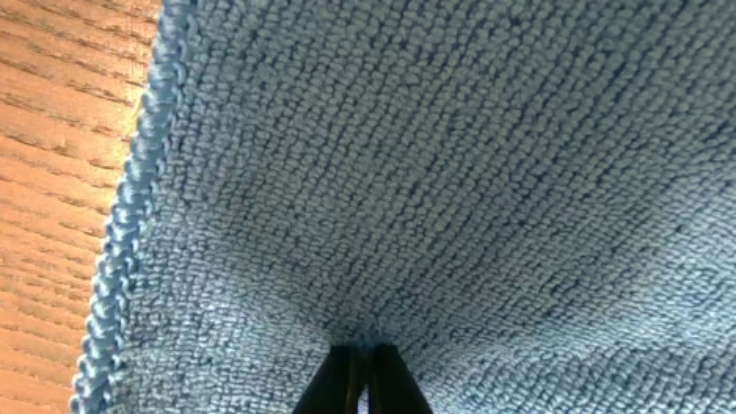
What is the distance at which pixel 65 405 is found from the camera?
103 mm

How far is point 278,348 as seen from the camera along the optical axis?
0.090 meters

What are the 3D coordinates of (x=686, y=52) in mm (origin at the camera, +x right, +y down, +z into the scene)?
(42, -20, 66)

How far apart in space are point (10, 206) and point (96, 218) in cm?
1.4

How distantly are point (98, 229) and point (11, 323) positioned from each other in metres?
0.030

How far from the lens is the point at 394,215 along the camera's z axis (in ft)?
0.254

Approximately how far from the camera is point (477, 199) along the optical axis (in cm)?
7.7

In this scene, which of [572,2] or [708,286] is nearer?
[572,2]

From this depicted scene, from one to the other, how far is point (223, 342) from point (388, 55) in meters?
0.056

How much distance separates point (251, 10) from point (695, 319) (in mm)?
86

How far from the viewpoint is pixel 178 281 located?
83mm

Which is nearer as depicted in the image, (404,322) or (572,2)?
(572,2)

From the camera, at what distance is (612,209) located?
0.254ft

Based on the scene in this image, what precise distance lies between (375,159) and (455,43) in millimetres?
19

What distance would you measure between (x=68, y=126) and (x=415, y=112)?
5.0 centimetres

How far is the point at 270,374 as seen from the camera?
9.3cm

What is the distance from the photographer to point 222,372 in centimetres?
9.2

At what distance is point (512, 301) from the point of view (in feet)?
0.281

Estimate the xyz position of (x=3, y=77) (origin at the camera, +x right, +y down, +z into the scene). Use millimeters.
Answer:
(-51, -18, 69)

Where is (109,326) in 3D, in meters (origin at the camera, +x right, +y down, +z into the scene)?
(-0.044, 0.021, 0.087)
